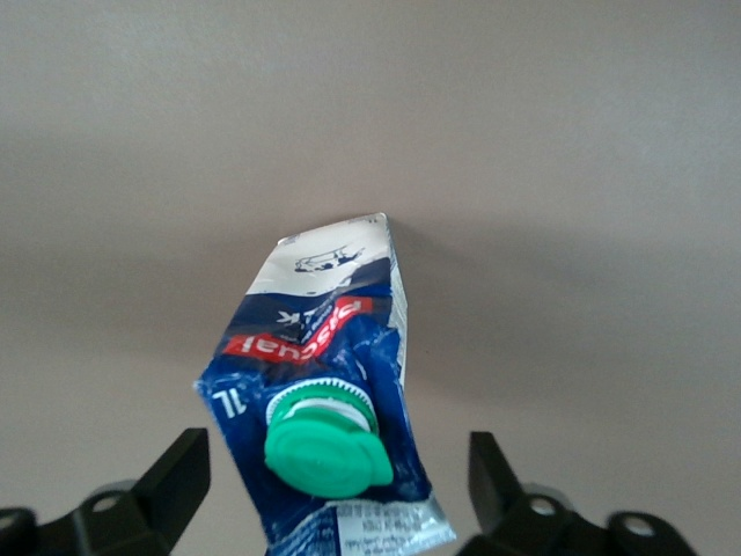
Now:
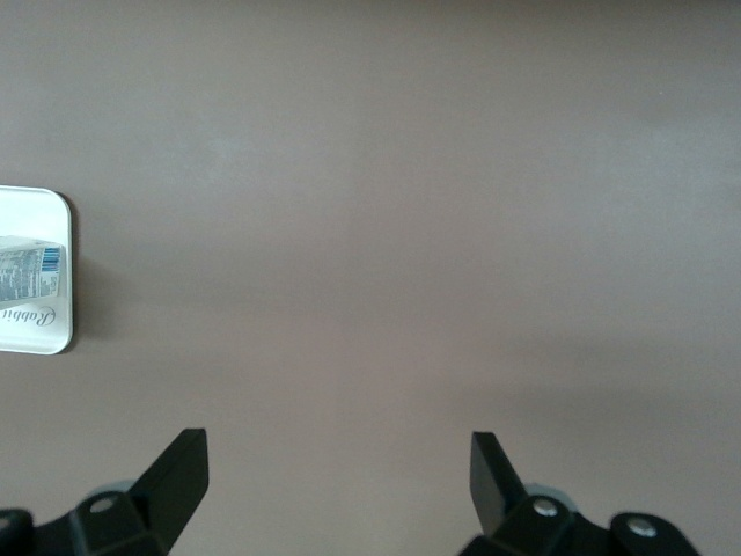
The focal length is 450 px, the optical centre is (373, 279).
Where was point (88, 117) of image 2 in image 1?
out of view
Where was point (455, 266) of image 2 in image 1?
[545, 317]
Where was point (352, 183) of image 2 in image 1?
[387, 149]
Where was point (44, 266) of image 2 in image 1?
out of view
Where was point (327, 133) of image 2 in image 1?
[347, 38]
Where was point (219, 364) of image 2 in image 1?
[120, 435]
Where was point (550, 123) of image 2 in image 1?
out of view
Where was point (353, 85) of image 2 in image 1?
out of view
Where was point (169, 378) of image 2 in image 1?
[30, 451]
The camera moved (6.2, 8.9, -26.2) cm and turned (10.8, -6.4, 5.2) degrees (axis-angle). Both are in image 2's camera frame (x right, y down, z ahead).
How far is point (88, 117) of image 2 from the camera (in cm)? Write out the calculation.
In image 1: out of view, so can't triangulate
Depth by eye ≈ 56.5 cm
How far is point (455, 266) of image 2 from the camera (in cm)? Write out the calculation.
In image 1: (545, 317)
Lens distortion: small
Without the rotation = (545, 317) rotated by (-10.8, 6.4, -5.2) degrees = (619, 389)
Disparity in x = 619 - 455 = 164 px
Pixels from centre = 619 - 373 = 246 px
Depth = (focal length · move right - pixels from centre · move ahead) / disparity = (450 · 6.2 - 246 · (-26.2)) / 164 = (2790 - (-6445.2)) / 164 = 9235.2 / 164 = 56.3 cm
